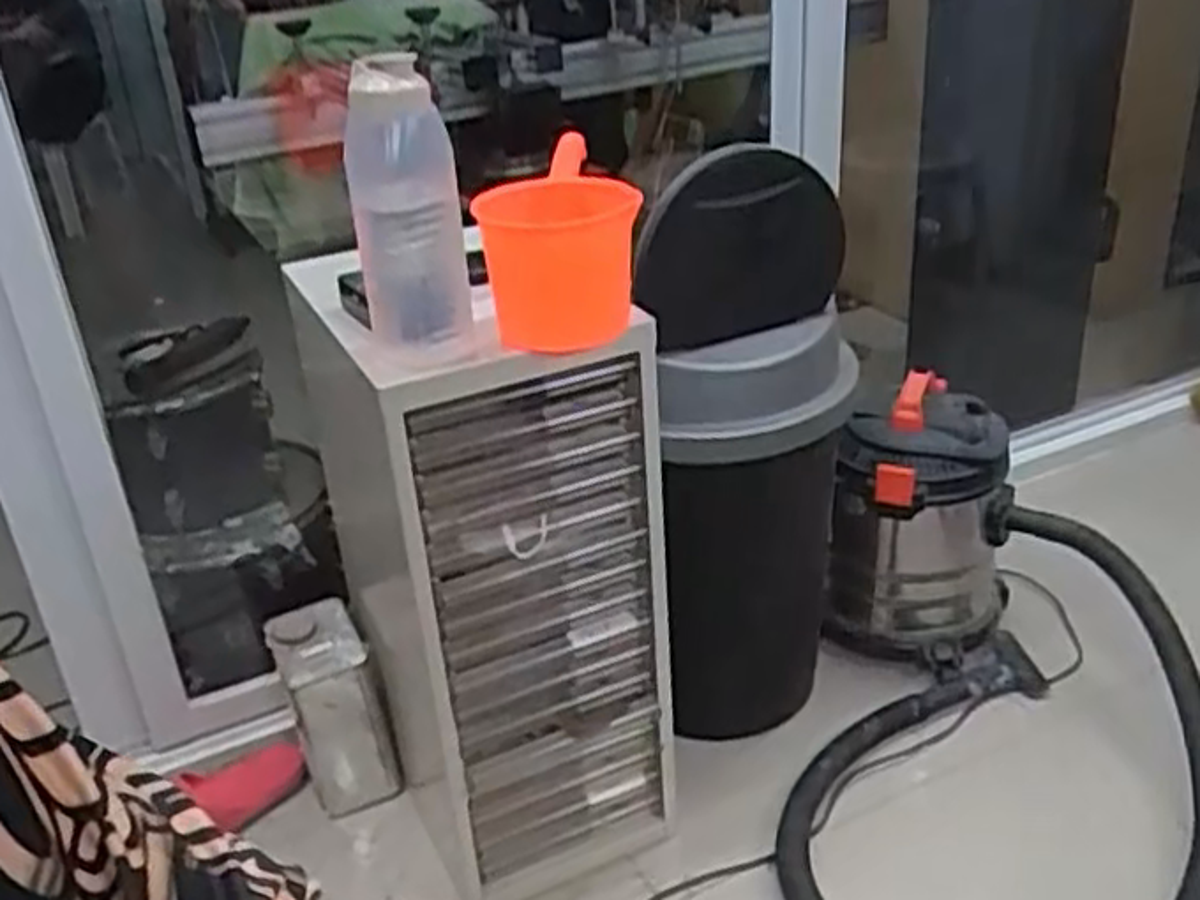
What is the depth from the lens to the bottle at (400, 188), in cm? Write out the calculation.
Edges: (384, 54), (427, 364)
Real span across the view ≈ 28.6 cm
Span in pixels = √((427 − 384)² + (364 − 54)²) = 313 px
Focal length ≈ 1130 px
Distance = focal length × real span / span in pixels = 1130 × 28.6 / 313 = 103.3 cm
